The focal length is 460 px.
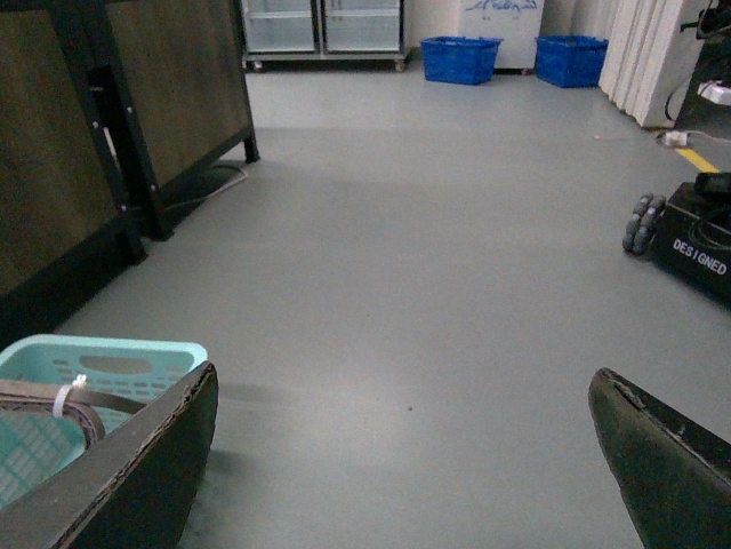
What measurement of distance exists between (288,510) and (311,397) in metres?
0.208

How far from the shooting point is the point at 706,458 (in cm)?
7.0

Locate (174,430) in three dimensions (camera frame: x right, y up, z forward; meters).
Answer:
(-0.033, -0.026, 0.078)

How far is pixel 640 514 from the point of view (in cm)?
8.3

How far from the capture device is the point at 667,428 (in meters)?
0.077

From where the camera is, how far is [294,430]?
0.747 meters

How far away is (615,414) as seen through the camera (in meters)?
0.089

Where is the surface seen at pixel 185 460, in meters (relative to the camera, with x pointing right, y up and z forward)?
(-0.033, -0.033, 0.084)

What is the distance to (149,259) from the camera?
1221 millimetres

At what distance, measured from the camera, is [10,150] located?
853mm

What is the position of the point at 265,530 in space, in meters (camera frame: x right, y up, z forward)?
(-0.135, -0.338, 0.610)

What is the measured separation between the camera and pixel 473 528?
60.4 cm

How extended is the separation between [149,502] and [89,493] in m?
0.013

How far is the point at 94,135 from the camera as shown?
1.071 meters

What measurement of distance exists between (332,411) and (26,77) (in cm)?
87.7

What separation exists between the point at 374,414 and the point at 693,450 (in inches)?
28.74
